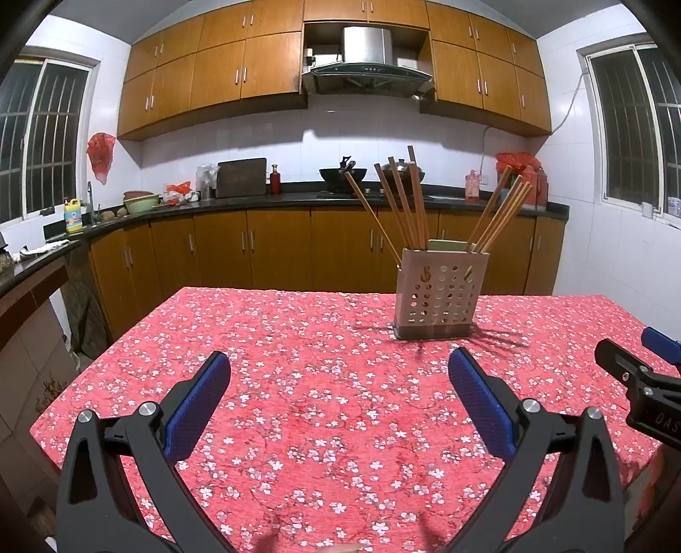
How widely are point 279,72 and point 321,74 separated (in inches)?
11.49

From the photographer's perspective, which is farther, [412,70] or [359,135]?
[359,135]

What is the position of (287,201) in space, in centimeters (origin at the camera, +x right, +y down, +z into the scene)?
(-29.2, -41.9, 142.0)

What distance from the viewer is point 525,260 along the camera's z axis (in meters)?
1.547

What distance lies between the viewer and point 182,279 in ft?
5.120

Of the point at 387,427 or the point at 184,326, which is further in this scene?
the point at 184,326

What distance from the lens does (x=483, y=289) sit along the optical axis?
1620mm

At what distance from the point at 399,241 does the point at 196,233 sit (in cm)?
125.5

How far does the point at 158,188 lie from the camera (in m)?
1.872

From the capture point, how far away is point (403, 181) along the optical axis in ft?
5.214

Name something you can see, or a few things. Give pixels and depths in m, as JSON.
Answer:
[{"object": "desk", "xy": [298, 340], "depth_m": 0.384}, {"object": "holder", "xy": [439, 298], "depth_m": 0.366}]

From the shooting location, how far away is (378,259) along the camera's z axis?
154.0cm

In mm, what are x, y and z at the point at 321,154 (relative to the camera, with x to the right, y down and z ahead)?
(-140, -926, 1850)

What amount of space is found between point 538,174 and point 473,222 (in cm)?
89.2

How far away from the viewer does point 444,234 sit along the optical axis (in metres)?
1.495

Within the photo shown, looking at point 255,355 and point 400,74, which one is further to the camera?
point 400,74

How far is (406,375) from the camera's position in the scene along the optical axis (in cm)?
31.0

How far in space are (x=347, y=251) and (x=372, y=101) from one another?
4.120 ft
